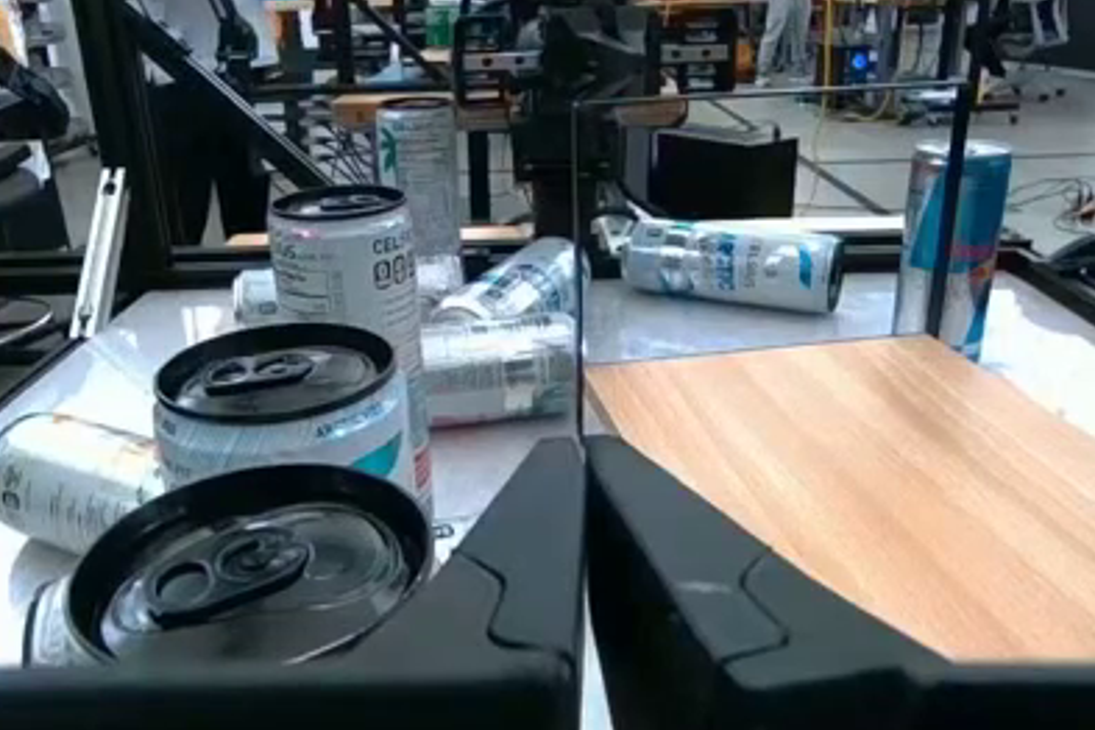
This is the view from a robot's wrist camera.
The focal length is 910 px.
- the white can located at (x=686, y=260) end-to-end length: 15.8 cm
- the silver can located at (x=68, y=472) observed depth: 38.3 cm
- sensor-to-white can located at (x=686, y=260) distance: 68.2 cm
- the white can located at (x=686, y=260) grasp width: 5.3 cm
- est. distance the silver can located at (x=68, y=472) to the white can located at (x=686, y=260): 45.8 cm
